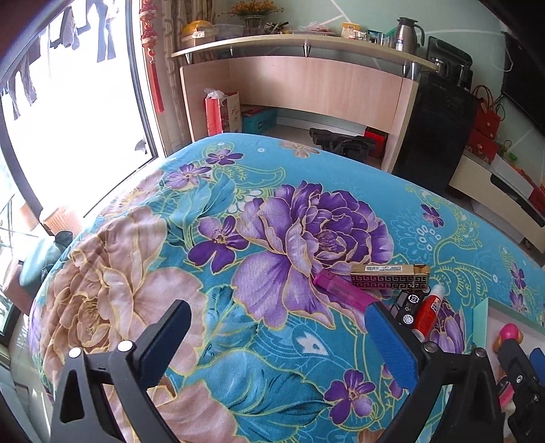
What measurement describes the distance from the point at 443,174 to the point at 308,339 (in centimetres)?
127.4

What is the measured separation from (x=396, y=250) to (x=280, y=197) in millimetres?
167

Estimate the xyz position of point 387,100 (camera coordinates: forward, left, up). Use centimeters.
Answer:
(90.4, -65.5, 82.5)

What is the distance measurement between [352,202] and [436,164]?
3.516ft

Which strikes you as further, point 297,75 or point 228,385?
point 297,75

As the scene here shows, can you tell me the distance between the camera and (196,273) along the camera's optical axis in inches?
8.00

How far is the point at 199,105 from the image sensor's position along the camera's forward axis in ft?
3.562

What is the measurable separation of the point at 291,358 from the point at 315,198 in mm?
203

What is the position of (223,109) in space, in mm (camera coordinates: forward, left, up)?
(1050, 315, 781)

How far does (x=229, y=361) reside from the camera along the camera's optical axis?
15.0 cm

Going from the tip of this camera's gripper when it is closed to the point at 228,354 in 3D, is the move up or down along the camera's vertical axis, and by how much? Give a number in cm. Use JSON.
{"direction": "down", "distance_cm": 6.1}

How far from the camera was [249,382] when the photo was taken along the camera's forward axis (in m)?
0.139

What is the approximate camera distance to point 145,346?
65 mm

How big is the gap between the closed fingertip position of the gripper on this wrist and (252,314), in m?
0.061

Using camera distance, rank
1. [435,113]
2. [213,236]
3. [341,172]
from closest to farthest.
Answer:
[213,236] < [341,172] < [435,113]

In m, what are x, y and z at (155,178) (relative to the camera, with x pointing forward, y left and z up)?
(0.304, 0.208, 0.107)

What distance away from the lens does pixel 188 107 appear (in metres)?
1.029

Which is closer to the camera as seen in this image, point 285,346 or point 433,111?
point 285,346

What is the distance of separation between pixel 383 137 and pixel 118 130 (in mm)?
1883

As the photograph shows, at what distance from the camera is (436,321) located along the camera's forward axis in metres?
0.168

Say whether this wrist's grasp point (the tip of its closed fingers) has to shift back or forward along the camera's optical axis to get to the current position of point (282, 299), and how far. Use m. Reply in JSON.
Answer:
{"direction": "forward", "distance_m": 0.059}

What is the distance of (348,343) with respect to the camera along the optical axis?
0.161 meters

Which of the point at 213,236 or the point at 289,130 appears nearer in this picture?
the point at 213,236

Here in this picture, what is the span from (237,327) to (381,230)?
0.204 m

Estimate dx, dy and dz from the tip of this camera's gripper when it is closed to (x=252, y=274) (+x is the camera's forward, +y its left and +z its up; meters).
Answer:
(0.074, 0.023, 0.001)

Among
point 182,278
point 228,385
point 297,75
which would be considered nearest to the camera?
point 228,385

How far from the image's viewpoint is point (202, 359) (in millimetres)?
148
